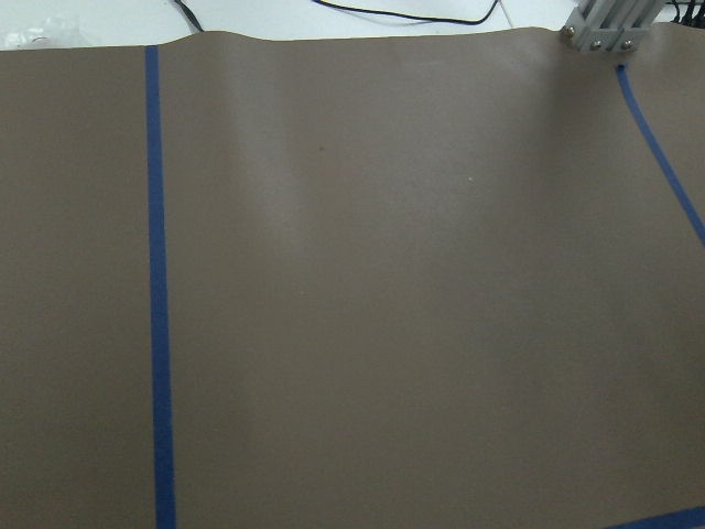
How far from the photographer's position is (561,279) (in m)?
0.346

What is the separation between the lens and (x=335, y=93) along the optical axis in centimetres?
39.9

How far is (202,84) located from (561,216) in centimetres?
28.5

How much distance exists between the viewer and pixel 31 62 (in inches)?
15.12

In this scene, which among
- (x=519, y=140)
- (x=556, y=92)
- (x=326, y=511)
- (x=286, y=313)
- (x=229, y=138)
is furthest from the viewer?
(x=556, y=92)

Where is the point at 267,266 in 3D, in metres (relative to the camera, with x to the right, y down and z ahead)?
(-0.055, 0.000, 0.330)

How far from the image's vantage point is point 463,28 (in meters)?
0.601

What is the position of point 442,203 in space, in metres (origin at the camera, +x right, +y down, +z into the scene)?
(0.064, -0.045, 0.364)

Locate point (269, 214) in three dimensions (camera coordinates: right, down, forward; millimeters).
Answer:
(-56, -36, 347)

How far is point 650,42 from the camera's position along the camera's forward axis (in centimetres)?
45.8

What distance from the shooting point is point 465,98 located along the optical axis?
0.409 meters

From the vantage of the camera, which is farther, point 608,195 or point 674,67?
point 674,67

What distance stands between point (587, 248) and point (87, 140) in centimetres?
35.9

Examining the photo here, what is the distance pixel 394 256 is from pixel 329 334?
7.0cm

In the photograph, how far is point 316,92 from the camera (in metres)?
0.398

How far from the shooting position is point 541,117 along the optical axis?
1.339 ft

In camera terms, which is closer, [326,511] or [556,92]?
[326,511]

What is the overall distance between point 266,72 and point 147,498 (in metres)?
0.308

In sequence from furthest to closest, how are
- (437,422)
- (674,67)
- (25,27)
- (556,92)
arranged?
(25,27)
(674,67)
(556,92)
(437,422)

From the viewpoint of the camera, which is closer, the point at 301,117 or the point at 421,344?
the point at 421,344

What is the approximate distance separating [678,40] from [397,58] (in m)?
0.268

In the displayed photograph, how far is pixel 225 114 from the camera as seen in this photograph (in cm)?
38.0

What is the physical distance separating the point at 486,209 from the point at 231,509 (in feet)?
0.823
